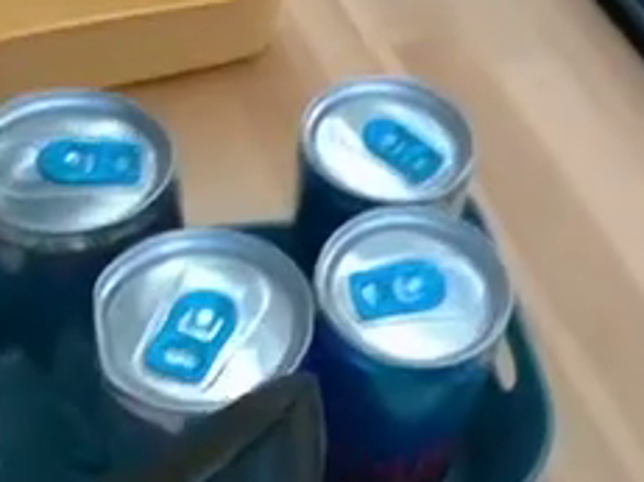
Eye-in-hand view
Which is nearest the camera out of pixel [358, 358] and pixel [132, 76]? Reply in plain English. That would be pixel [358, 358].
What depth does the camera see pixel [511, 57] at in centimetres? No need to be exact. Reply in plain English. Approximately 52 cm.
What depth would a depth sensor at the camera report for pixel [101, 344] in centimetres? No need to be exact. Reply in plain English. I'd say 22 cm.
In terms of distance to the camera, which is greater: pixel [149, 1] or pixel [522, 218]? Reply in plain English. That's pixel [149, 1].
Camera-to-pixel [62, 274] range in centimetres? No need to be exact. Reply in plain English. Close to 26 cm.
